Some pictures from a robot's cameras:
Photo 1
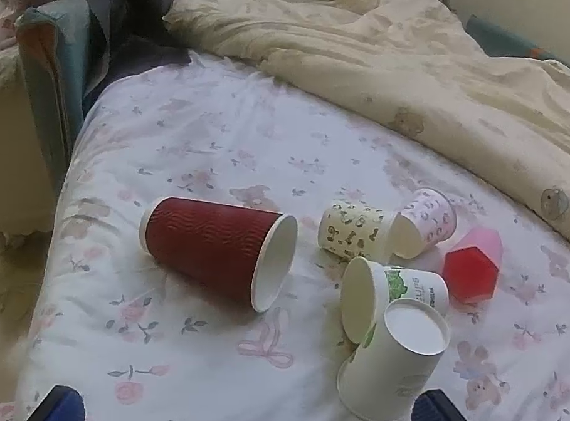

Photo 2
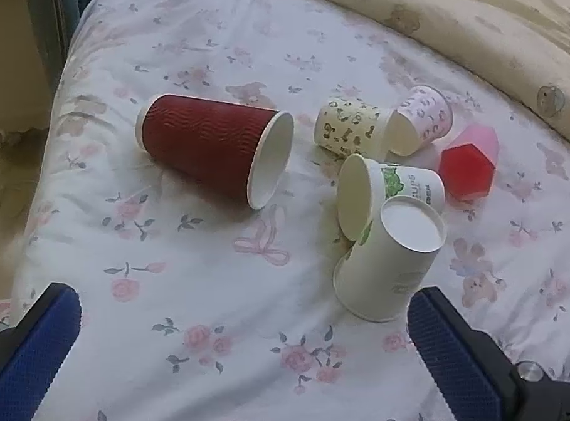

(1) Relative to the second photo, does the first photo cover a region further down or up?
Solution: up
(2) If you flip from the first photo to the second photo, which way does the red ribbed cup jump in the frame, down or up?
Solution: up
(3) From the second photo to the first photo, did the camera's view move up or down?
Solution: up
